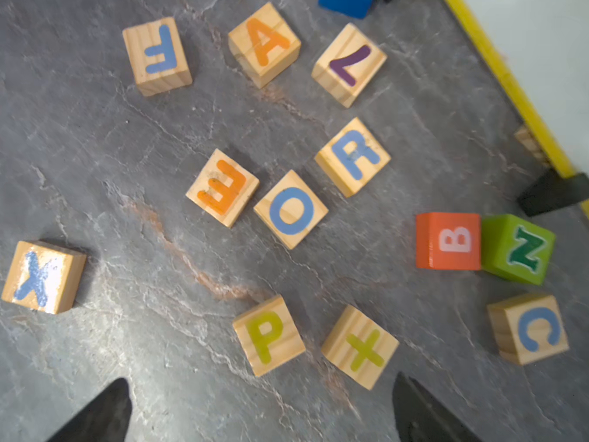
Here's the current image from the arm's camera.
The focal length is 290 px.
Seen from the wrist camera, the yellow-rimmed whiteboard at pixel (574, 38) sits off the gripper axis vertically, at 0.102 m up.
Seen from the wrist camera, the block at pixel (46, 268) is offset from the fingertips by 0.111 m left.
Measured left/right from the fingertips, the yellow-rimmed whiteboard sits 0.150 m right.
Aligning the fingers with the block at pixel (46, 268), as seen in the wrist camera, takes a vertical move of 0.004 m up.
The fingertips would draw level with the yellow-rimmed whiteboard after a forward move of 0.103 m.
